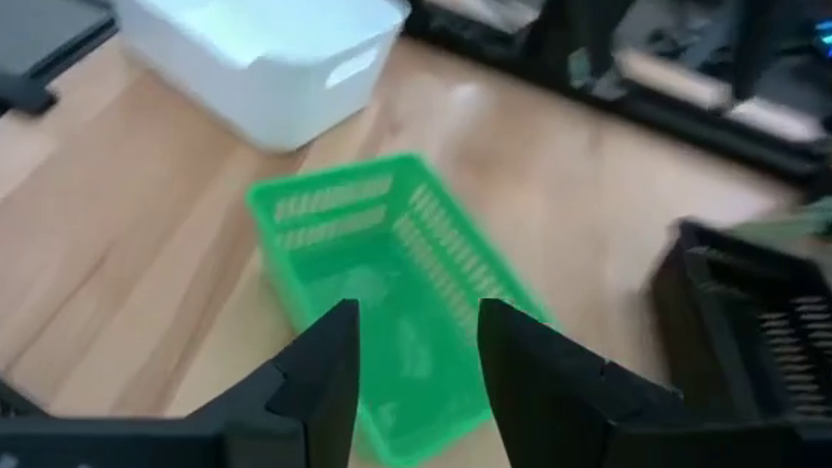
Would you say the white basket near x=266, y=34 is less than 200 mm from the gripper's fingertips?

nope

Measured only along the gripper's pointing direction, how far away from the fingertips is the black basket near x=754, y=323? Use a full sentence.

The approach-axis offset between the TCP and the black basket near x=754, y=323 is 203 mm.

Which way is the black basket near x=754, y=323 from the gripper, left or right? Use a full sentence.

Compared with the jaws, the black basket near x=754, y=323 is off to the right.

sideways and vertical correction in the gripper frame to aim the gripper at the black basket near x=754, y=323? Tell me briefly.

Move the gripper 257 mm right and 121 mm down.

